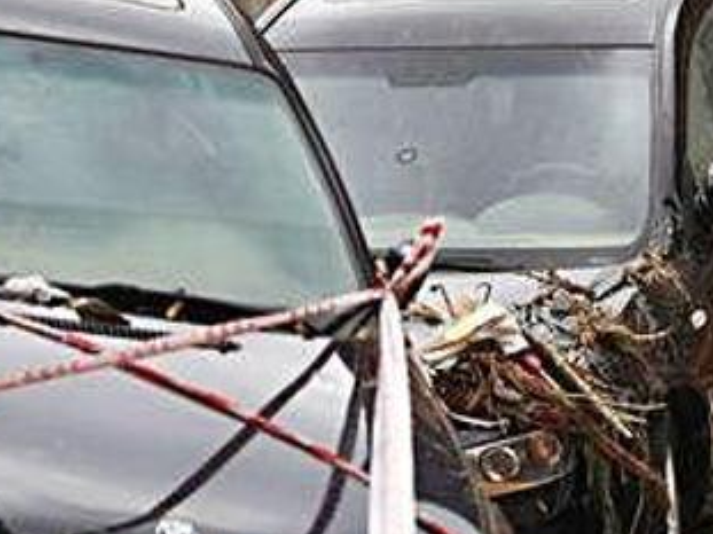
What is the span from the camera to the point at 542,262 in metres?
14.5

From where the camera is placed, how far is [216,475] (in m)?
9.89

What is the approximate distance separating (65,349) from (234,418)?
1.24ft

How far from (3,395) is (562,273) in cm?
456

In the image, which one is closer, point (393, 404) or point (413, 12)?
point (393, 404)

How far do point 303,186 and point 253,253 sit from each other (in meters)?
0.38

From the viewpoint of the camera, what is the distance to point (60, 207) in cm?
1099

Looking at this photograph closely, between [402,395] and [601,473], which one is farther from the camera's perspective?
[601,473]

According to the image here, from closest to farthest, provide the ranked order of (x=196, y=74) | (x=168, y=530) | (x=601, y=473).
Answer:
(x=168, y=530), (x=196, y=74), (x=601, y=473)

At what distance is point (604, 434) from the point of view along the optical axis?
13.7 meters

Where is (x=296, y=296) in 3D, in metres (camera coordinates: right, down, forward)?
(-0.13, 0.06, 11.05)

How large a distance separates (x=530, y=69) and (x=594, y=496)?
1.99 metres

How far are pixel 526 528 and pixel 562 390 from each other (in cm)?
41

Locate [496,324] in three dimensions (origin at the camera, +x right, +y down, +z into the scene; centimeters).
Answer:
(36, 15, 1351)

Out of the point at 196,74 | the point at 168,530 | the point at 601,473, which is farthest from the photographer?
the point at 601,473

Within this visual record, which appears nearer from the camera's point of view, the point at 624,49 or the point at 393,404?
the point at 393,404

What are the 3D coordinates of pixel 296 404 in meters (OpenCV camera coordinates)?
(-0.12, 0.27, 10.33)

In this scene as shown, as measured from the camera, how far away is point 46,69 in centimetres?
1139

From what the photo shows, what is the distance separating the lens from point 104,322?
34.5 ft

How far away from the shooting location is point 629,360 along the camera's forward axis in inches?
555

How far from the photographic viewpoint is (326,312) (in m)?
10.9

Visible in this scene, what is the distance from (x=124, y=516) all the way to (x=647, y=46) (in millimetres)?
5958

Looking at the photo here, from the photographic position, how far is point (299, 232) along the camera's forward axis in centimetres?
1131
